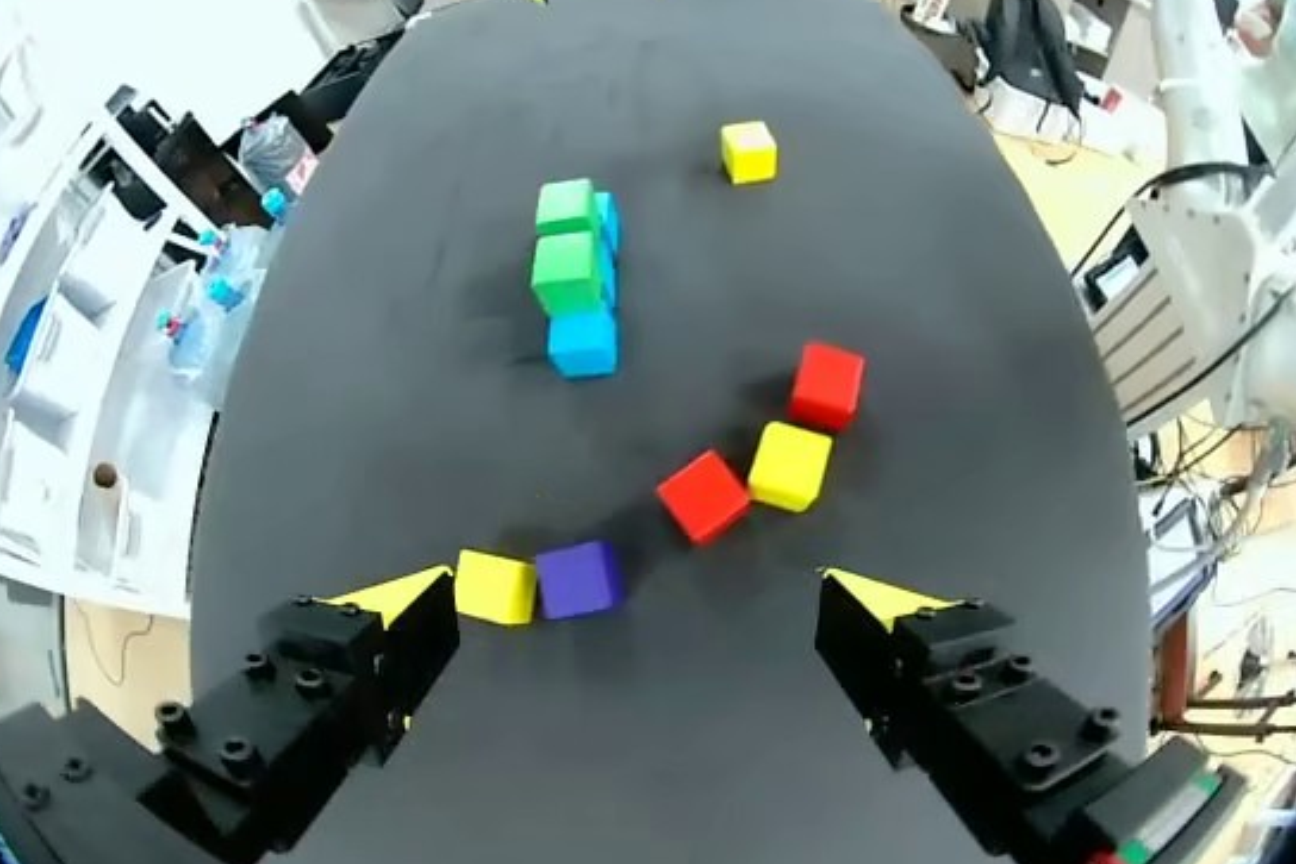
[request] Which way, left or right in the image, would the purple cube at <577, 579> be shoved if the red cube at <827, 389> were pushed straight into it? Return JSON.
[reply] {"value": "left"}
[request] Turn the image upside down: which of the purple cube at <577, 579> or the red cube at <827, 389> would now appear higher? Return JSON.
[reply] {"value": "the purple cube"}
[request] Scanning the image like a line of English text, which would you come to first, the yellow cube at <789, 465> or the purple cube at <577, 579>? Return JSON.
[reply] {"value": "the purple cube"}
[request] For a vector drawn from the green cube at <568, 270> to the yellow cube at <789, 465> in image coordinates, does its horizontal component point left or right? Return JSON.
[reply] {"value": "right"}
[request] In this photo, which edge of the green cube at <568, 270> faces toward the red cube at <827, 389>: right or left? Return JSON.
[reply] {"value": "right"}
